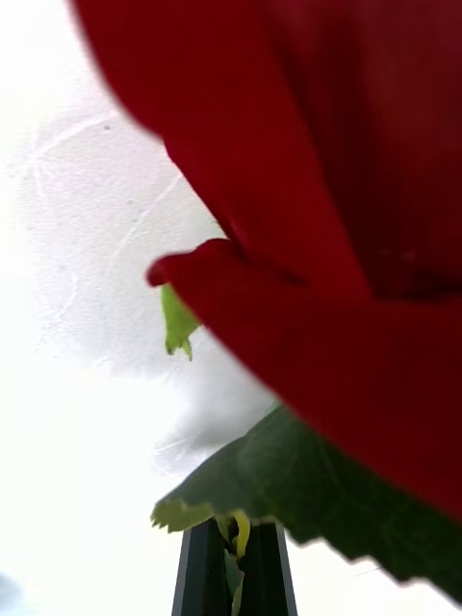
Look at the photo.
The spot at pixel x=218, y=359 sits 99 mm from the camera.
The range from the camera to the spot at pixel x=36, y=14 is 63 mm.
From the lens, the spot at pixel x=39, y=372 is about 97 mm away.
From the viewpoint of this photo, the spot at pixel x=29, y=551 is 132 mm away.
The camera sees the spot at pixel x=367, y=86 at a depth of 65 mm.
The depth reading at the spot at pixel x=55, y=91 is 69 mm.
